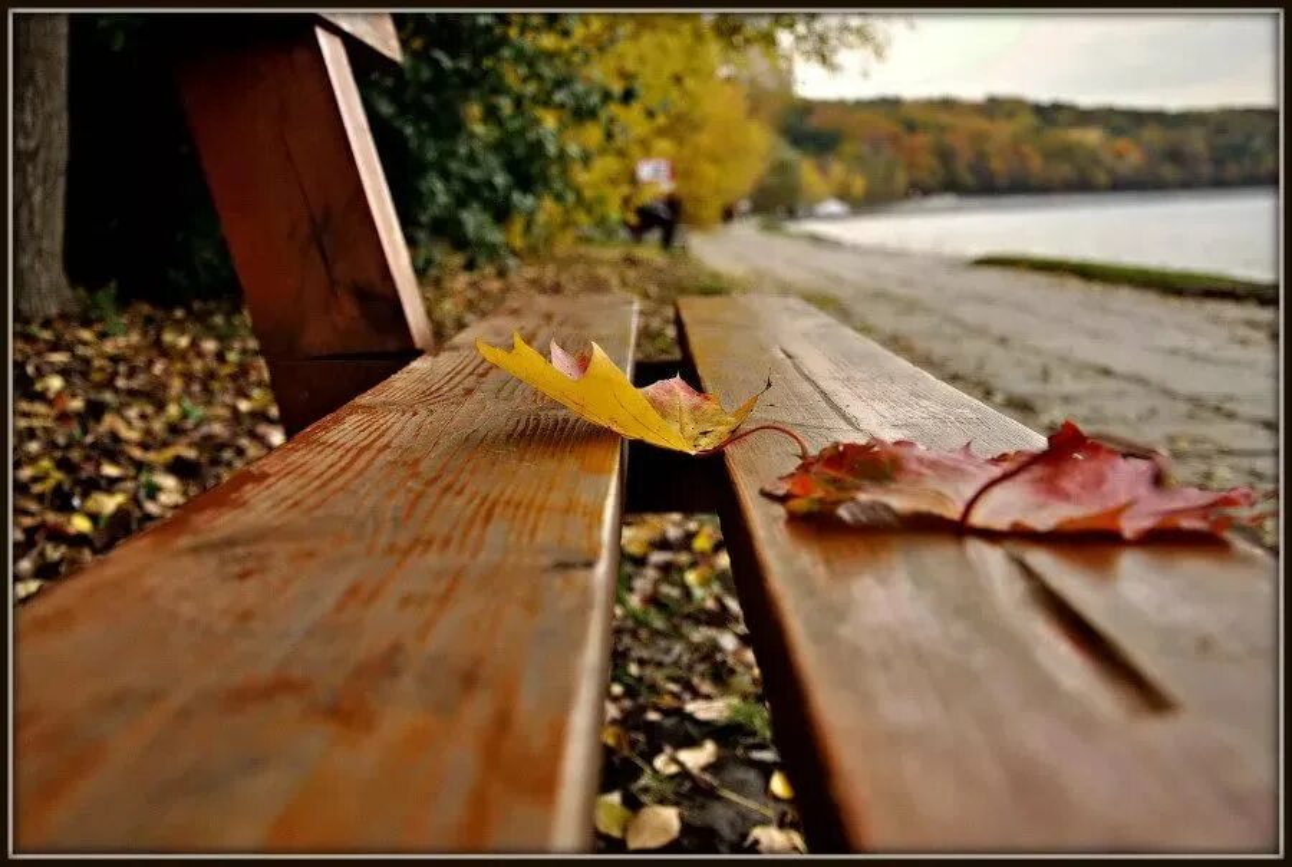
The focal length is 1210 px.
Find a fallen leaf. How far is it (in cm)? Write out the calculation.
Location: (1001, 487)
Opposite edges: (768, 487), (1255, 500)
Span in the image = sqrt((1255 - 768)^2 + (500 - 487)^2) = 487 px
True span: about 15.2 cm
Depth = focal length * true span / span in the image = 1210 * 15.2 / 487 = 37.8 cm
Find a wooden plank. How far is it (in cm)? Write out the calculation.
Location: (346, 632)
Opposite edges: (19, 826), (618, 477)
Span in the image = sqrt((618 - 19)^2 + (826 - 477)^2) = 693 px
True span: about 17.6 cm
Depth = focal length * true span / span in the image = 1210 * 17.6 / 693 = 30.7 cm
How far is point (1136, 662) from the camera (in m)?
0.296
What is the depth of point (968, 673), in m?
0.292
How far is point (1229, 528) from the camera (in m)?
0.369
